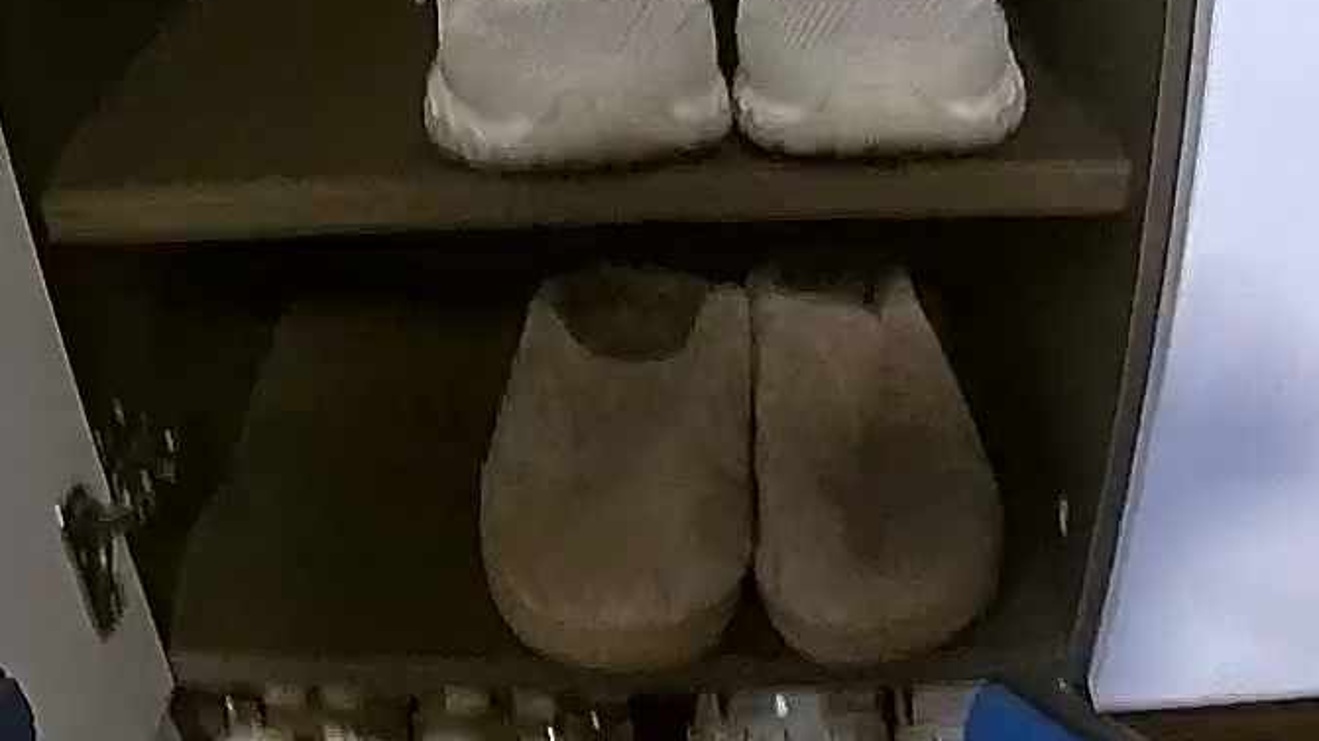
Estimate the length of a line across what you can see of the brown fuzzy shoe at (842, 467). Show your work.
Physical span ≈ 9.8 cm
Opposite edges: (756, 469), (990, 466)
Apparent span = √((990 − 756)² + (469 − 466)²) = 234 px
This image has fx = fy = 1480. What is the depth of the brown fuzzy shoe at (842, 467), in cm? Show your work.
Depth = focal length × physical span / apparent span = 1480 × 9.8 / 234 = 62.0 cm
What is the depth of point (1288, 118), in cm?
40.8
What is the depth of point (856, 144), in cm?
46.4
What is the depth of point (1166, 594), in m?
0.52
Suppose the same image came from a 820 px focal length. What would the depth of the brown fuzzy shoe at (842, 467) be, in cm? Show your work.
Depth = focal length × physical span / apparent span = 820 × 9.8 / 234 = 34.3 cm
